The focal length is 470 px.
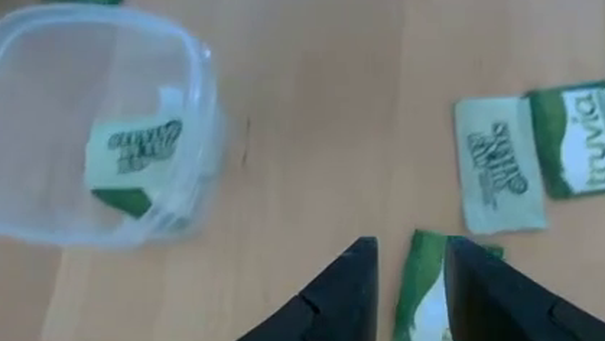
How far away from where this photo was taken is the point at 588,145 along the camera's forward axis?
0.187 metres

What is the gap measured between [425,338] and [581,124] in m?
0.113

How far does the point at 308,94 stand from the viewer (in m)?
0.215

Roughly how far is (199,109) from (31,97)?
0.321 ft

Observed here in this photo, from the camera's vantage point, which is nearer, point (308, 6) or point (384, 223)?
point (384, 223)

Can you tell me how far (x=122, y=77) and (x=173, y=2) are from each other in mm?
45

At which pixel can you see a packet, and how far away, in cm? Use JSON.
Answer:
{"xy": [433, 299], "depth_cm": 18.0}

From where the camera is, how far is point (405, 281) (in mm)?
185

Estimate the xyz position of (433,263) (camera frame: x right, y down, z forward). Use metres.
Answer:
(0.053, 0.038, 0.185)

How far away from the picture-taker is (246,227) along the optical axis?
203 millimetres

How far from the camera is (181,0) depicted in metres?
0.239

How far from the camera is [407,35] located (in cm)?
21.6

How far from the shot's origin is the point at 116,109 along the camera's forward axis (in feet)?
0.746

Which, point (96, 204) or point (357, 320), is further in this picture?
point (96, 204)

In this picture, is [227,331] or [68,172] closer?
[227,331]

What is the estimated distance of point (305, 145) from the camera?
209 mm

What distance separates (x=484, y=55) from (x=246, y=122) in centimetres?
11.3

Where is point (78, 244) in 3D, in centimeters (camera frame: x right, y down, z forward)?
(-9.6, 3.2, 21.2)
